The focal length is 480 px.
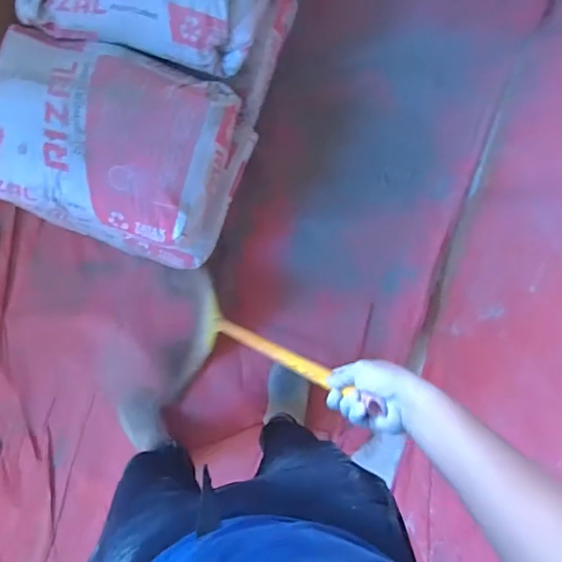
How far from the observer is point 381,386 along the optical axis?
60.0 cm

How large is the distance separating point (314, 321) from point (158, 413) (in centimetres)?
51.5

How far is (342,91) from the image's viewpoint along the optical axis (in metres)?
1.40

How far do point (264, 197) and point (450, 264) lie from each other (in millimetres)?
564

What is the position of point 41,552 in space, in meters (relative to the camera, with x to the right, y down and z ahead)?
(-0.708, 0.800, 1.353)

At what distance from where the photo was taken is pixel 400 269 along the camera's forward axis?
1426 mm

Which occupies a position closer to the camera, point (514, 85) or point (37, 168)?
point (37, 168)

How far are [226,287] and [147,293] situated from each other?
0.23 m

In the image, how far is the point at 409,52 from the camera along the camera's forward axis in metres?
1.42

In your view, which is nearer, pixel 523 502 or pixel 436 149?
pixel 523 502

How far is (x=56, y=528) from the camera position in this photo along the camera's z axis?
135.4 cm

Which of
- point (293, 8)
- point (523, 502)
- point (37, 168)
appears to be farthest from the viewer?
point (293, 8)

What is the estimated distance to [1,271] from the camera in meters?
1.35

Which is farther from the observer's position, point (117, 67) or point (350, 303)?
point (350, 303)

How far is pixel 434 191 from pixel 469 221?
13.0 centimetres

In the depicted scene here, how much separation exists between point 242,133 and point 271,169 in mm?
268

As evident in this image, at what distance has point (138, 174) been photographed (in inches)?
38.55

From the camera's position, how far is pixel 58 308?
1.37 m

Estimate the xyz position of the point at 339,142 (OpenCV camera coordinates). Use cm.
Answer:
(16.2, -40.0, 142.3)

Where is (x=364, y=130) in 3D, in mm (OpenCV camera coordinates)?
(230, -433, 1421)

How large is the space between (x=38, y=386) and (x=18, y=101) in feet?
2.72

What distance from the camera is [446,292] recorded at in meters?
1.45

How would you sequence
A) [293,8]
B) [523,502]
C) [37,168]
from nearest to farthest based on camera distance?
[523,502] < [37,168] < [293,8]
